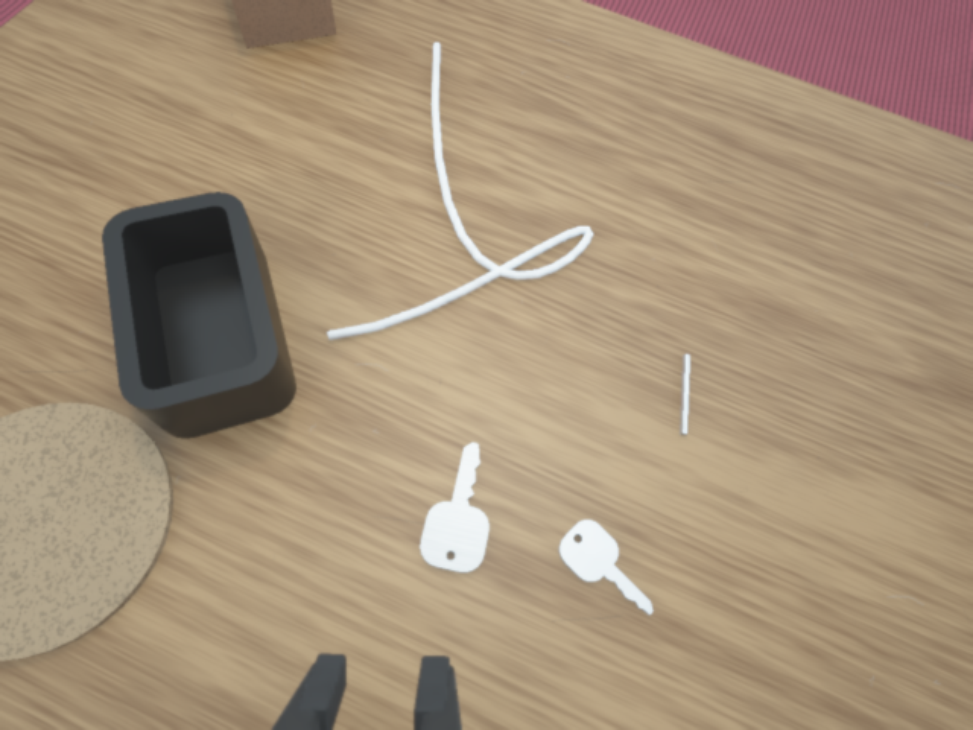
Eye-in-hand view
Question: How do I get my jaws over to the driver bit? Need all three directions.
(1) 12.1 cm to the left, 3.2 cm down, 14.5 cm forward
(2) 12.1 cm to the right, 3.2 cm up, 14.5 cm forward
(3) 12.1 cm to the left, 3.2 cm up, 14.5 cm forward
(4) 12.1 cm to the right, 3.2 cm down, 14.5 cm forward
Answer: 2

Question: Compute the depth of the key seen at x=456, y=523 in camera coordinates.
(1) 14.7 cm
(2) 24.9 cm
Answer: 2

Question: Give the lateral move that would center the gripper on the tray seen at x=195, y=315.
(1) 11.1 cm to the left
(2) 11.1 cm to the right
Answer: 1

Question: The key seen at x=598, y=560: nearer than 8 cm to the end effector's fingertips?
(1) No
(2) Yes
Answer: 1

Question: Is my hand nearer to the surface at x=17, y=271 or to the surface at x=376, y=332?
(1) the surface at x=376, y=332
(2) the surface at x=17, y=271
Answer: 1

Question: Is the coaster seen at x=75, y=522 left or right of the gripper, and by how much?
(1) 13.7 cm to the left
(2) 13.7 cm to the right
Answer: 1

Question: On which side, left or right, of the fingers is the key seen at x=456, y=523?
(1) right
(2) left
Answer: 1

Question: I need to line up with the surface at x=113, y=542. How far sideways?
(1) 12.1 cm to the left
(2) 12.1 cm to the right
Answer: 1

